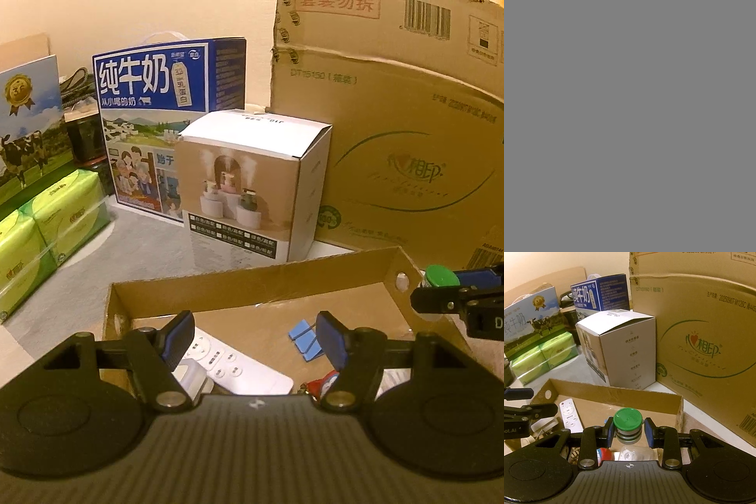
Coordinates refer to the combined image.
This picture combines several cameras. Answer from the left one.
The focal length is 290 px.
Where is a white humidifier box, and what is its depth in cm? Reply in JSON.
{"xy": [255, 185], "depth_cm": 26.2}
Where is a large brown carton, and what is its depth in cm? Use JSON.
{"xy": [419, 156], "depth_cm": 29.9}
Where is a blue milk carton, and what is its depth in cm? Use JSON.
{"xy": [155, 116], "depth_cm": 35.3}
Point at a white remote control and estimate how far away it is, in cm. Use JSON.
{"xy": [232, 365], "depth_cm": 25.8}
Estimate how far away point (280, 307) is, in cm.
33.6
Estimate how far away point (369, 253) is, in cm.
32.2
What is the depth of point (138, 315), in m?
0.30
